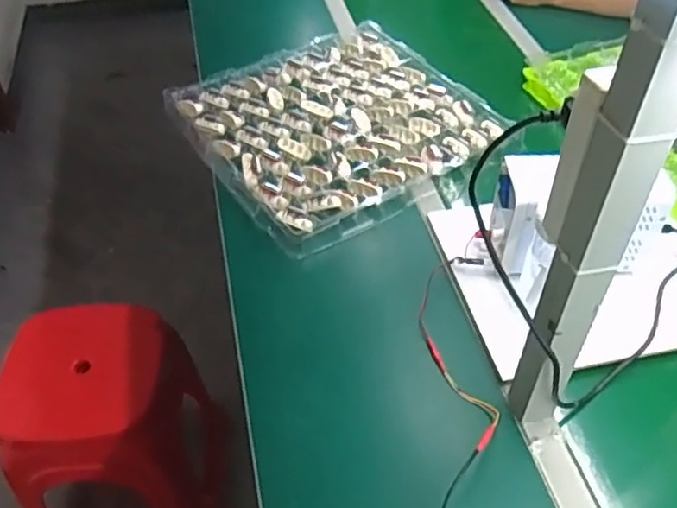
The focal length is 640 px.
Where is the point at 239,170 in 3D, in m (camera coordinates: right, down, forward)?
(-0.149, -0.126, 0.978)

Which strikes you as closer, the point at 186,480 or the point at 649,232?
the point at 649,232

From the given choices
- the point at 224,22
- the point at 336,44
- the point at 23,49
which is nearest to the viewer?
the point at 336,44

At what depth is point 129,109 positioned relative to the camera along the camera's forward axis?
2.01 meters

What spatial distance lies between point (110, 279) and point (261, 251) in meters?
0.98

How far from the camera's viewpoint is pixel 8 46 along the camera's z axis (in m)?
2.18

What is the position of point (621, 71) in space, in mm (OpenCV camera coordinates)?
(197, -127, 447)

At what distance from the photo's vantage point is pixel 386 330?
0.82 metres

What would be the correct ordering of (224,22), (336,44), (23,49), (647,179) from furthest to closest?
(23,49), (224,22), (336,44), (647,179)

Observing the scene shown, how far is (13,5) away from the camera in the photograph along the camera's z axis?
2206 millimetres

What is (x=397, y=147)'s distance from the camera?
3.303ft

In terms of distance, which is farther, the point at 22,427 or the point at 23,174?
the point at 23,174

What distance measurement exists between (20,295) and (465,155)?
4.157 ft

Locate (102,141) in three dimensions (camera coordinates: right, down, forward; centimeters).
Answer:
(-69.2, -33.1, 189.8)

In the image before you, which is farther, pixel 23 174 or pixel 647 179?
pixel 23 174

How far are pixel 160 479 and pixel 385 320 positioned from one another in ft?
1.80

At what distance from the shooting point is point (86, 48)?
86.58 inches

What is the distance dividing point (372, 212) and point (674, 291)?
16.05 inches

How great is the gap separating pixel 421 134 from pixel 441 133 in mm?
31

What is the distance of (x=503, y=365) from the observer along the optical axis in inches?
30.05

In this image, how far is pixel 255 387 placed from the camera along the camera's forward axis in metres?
0.75

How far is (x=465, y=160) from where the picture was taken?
1006 mm

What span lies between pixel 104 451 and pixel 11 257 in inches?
36.96
